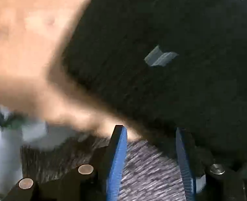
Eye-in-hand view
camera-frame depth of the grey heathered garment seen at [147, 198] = 268 millimeters
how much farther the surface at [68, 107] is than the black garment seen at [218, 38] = 44 millimeters
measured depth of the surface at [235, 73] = 217 millimeters
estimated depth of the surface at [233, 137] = 232 millimeters
